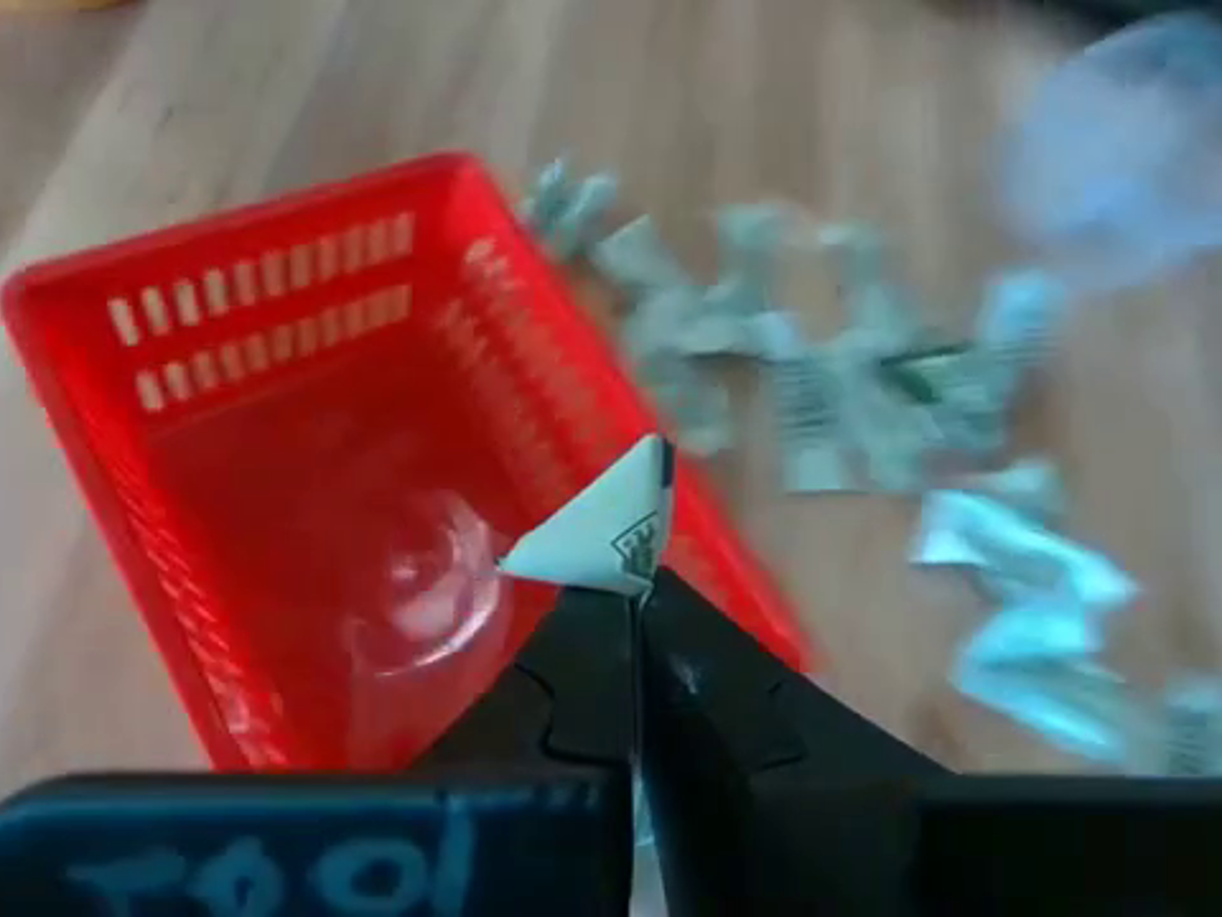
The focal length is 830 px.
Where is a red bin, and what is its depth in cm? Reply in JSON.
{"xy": [253, 360], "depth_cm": 21.3}
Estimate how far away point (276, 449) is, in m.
0.22
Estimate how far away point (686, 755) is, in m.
0.07
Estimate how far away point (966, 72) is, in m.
0.40
